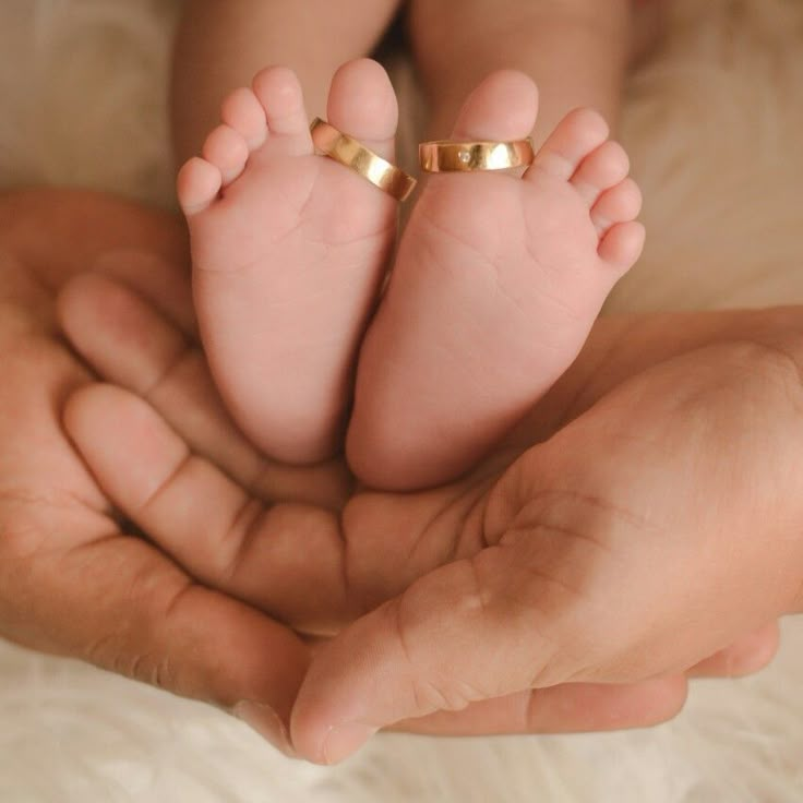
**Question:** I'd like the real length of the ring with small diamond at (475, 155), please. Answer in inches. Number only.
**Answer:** 0.8

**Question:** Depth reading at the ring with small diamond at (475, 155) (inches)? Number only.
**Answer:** 11.1

